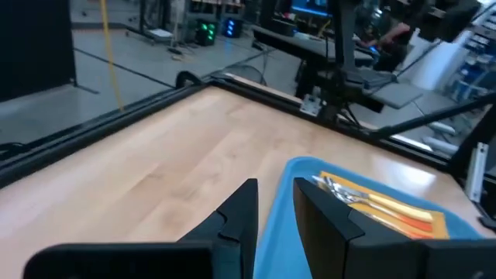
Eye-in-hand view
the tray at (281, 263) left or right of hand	Right.
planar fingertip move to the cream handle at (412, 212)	Right 27.8 cm and down 21.4 cm.
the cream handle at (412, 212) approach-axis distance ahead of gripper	27.8 cm.
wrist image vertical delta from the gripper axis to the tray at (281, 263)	Down 19.2 cm.
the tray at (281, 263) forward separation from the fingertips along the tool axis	14.3 cm.
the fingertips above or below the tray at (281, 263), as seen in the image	Above.
